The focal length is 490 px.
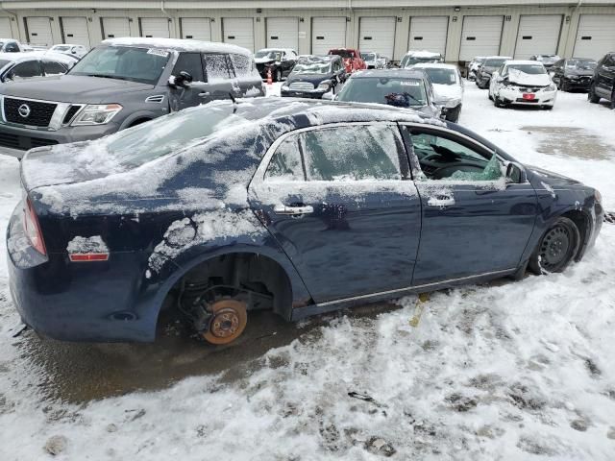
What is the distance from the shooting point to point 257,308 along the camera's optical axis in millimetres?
3480

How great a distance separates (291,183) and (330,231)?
39cm

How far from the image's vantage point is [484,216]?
3.64m

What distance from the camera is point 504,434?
2.55 metres

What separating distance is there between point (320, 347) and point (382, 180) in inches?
47.6

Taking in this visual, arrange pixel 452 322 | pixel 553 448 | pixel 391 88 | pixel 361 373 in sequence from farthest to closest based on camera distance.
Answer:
pixel 391 88, pixel 452 322, pixel 361 373, pixel 553 448

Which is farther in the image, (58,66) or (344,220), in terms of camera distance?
(58,66)

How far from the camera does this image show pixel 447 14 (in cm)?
3372

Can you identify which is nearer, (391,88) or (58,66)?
(391,88)

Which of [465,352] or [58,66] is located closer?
[465,352]

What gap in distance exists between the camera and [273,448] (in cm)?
242

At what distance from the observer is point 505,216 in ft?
12.3

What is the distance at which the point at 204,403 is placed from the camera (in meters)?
2.72

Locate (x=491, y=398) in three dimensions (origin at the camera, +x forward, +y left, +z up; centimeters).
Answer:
(282, -107, -98)

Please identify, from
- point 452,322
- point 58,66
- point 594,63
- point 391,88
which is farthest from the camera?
point 594,63

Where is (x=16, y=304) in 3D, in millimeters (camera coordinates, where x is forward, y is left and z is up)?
(2707, 1622, -416)

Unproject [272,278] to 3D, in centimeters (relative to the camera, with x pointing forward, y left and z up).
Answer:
(325, 24, -32)

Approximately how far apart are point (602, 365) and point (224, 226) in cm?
257

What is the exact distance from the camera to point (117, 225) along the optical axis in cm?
254

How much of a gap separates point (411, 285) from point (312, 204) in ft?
3.65

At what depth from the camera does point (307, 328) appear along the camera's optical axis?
3.49m

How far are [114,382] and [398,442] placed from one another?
5.47ft

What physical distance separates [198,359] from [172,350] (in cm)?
21
